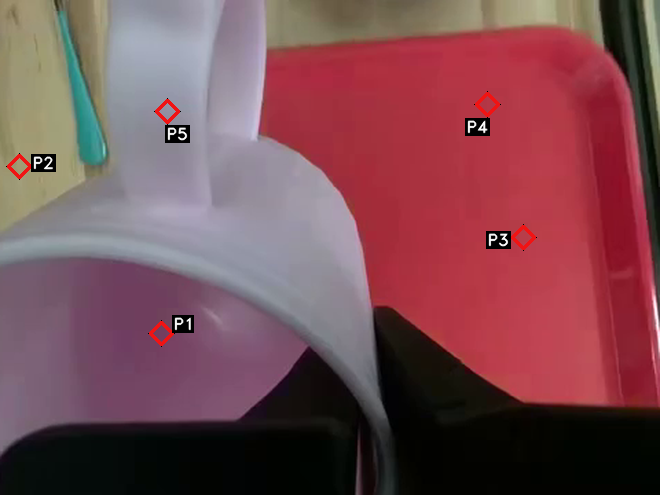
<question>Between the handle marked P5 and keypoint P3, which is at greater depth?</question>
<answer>Keypoint P3</answer>
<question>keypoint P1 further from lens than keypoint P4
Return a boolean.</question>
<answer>False</answer>
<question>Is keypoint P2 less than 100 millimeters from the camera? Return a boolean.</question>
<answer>False</answer>
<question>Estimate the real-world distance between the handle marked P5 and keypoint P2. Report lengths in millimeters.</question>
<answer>311 millimeters</answer>
